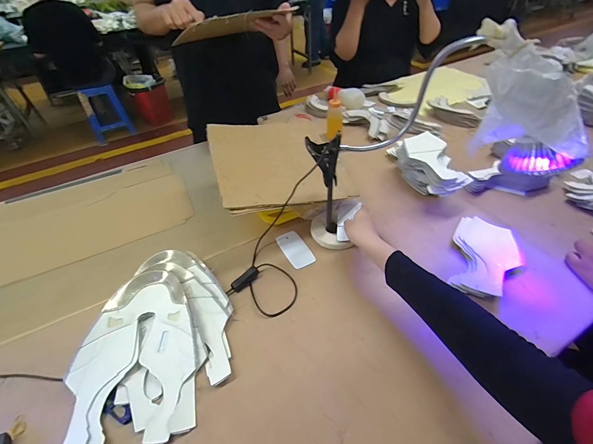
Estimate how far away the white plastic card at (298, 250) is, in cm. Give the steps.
Edges: (284, 233), (307, 266)
Actual span ≈ 8.8 cm
Span in the image = √((307 - 284)² + (266 - 233)²) = 40 px
Focal length ≈ 290 px
Distance from the camera = focal length × actual span / span in the image = 290 × 8.8 / 40 = 63.8 cm
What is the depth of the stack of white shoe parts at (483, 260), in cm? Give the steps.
Edges: (478, 217), (478, 297)
Actual span ≈ 14.8 cm
Span in the image = 297 - 217 = 80 px
Distance from the camera = focal length × actual span / span in the image = 290 × 14.8 / 80 = 53.6 cm
